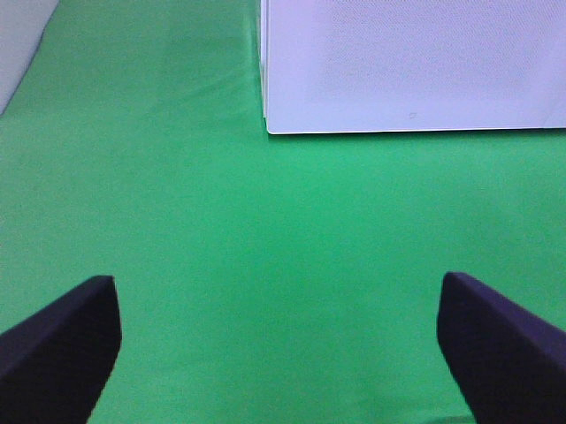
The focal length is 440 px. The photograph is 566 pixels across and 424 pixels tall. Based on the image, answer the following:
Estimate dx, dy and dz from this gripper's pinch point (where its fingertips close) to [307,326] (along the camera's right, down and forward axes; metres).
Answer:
(0.022, 0.081, 0.247)

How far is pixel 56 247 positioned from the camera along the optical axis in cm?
41.2

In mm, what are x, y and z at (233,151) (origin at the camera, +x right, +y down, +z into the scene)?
(-54, -47, 496)

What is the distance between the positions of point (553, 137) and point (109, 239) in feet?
1.653

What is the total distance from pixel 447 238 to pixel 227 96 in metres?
0.314

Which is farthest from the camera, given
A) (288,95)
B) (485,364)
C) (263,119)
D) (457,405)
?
(263,119)

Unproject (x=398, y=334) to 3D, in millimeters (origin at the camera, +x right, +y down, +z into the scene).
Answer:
(97, 118, 366)

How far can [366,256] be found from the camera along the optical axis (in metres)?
0.411

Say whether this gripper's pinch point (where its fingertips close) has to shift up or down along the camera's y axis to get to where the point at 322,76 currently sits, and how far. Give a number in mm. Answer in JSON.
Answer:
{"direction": "up", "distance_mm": 147}

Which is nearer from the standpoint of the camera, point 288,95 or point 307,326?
point 307,326

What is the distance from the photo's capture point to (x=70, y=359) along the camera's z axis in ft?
0.310

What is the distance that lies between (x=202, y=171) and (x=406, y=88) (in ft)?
0.764

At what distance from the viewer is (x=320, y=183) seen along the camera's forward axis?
0.469 m

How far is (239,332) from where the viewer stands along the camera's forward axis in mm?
364

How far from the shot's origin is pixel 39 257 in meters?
0.406

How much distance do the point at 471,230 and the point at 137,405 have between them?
33.6 centimetres

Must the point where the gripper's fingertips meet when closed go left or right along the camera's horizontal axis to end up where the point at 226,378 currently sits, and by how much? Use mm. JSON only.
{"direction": "left", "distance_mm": 42}

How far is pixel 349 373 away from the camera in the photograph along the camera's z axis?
0.345m

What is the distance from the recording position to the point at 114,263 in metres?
0.403

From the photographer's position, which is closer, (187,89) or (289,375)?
(289,375)

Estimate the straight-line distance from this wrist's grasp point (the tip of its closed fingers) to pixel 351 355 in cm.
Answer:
26.0

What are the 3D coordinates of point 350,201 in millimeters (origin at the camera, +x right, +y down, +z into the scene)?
(72, 9, 453)

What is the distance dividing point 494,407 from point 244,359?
28.0 centimetres

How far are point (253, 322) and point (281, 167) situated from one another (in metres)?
0.180

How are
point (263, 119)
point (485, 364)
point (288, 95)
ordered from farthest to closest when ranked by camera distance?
point (263, 119), point (288, 95), point (485, 364)

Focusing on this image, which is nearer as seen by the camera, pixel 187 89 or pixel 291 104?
pixel 291 104

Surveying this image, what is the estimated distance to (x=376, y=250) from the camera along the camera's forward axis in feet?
1.366
